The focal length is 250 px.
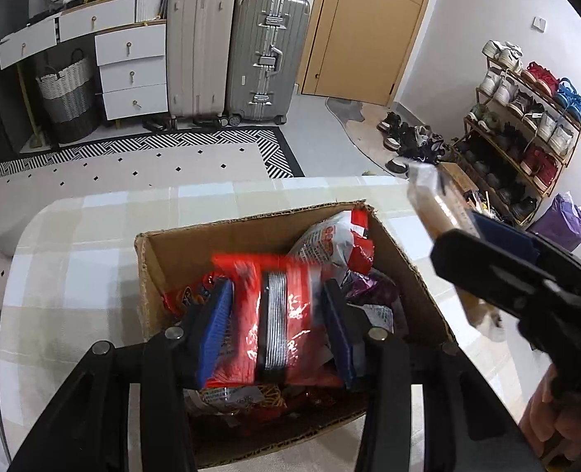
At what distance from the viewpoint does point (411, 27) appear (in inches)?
66.62

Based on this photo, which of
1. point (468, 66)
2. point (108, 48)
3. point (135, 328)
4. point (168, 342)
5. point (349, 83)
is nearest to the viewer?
point (168, 342)

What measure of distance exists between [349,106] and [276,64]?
3.679ft

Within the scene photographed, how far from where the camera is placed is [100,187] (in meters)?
0.971

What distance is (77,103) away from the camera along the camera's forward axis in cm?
96.4

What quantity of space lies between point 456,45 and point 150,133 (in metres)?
2.691

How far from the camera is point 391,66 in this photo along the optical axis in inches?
81.12

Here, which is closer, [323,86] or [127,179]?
[127,179]

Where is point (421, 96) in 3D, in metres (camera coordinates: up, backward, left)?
(1.443, -2.107, -1.407)

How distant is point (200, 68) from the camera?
3.777 ft

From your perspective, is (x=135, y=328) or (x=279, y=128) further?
(x=279, y=128)

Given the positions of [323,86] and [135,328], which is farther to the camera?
[323,86]

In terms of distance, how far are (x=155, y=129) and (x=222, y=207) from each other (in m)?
1.394

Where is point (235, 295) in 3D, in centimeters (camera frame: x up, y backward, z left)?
(-2.8, -11.5, 2.6)

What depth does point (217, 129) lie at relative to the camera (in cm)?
142.6

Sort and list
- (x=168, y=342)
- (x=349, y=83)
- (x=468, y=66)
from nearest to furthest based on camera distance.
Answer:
(x=168, y=342) < (x=468, y=66) < (x=349, y=83)

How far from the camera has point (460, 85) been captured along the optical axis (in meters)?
1.588

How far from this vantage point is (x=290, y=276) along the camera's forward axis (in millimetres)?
124

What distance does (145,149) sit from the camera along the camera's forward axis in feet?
3.928

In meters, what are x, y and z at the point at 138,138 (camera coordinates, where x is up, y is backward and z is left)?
(0.579, -1.247, 0.912)

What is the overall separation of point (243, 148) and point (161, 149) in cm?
47.6

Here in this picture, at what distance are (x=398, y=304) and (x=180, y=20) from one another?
4.953 ft

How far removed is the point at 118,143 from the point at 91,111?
374 mm
